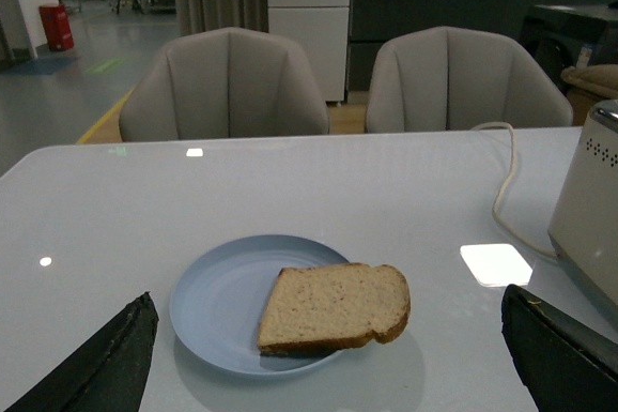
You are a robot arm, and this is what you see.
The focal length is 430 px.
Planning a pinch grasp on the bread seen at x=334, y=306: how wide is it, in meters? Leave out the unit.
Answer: 0.137
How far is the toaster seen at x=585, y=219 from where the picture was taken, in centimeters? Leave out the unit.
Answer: 44.2
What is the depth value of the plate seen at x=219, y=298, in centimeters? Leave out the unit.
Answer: 45.5
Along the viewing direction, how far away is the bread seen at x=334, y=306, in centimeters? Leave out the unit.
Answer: 39.8
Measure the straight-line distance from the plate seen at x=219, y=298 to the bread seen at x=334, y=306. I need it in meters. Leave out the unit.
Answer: 0.128
